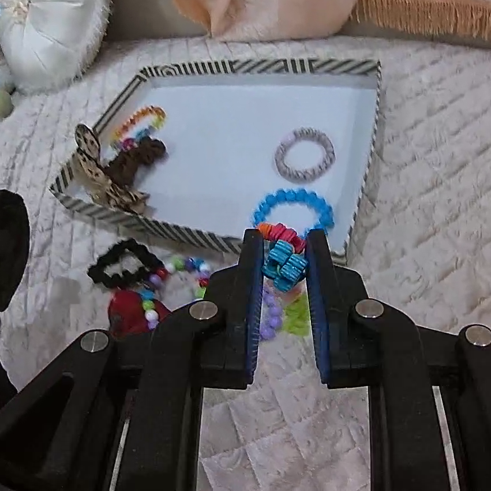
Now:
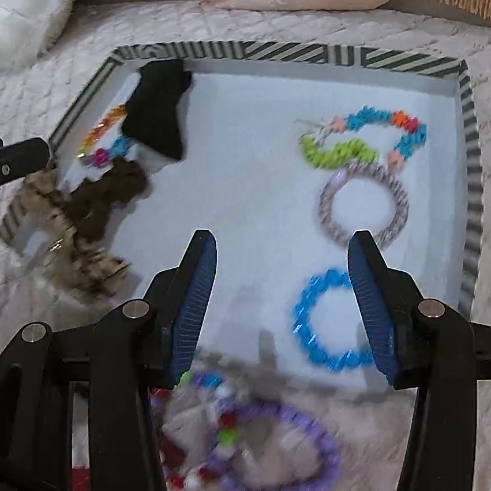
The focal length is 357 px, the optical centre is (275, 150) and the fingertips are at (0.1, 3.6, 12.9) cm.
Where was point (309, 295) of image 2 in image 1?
[265, 206]
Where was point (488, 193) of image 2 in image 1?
[395, 146]
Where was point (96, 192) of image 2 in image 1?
[129, 155]
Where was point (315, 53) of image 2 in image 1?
[279, 66]
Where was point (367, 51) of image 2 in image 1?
[312, 61]
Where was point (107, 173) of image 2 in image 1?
[135, 148]
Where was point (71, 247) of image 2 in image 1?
[108, 191]
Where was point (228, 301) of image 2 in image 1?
[210, 212]
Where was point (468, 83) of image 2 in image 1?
[380, 76]
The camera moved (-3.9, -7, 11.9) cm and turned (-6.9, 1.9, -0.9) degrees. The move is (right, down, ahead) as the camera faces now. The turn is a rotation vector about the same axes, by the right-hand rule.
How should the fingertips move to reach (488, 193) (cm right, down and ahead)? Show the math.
Same point in image 1: (395, 146)
Lens distortion: too large to triangulate
Depth: about 20.7 cm
Right of the camera: about 14.3 cm
Down from the camera: about 2.9 cm
From the fingertips = (right, down, depth) - fingertips = (14.3, 2.9, 20.7) - (0.1, 3.6, 12.9) = (14.2, -0.7, 7.8) cm
Between the fingers? no
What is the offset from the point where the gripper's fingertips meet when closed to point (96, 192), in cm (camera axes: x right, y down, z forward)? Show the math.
Same point in image 1: (129, 155)
Lens distortion: large, but it has little effect on this depth
Without the rotation = (129, 155) rotated by (6.9, -1.9, 0.9) degrees = (114, 109)
Parallax in y = 109 - 192 = -83 px
Pixels from centre = 109 - 150 = -41 px
Depth = (focal length * move down - pixels from centre * move ahead) / parallax = (357 * (-7) - (-41) * 11.9) / (-83) = (-2499 - (-487.9)) / (-83) = -2011.1 / (-83) = 24.2 cm
Right of the camera: about -13.5 cm
Down from the camera: about 3.2 cm
From the fingertips = (right, down, depth) - fingertips = (-13.5, 3.2, 24.2) - (0.1, 3.6, 12.9) = (-13.6, -0.4, 11.3) cm
Between the fingers? no
